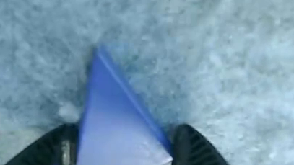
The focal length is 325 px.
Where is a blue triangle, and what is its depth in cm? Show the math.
Pixel: (114, 129)
Edge pixels: (79, 127), (169, 144)
Span in pixels = sqrt((169 - 79)**2 + (144 - 127)**2) = 92 px
Physical span ~ 3.1 cm
Depth = focal length * physical span / span in pixels = 325 * 3.1 / 92 = 11.0 cm
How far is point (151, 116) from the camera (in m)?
0.109
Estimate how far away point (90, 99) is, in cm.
10.4
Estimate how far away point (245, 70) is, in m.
0.105
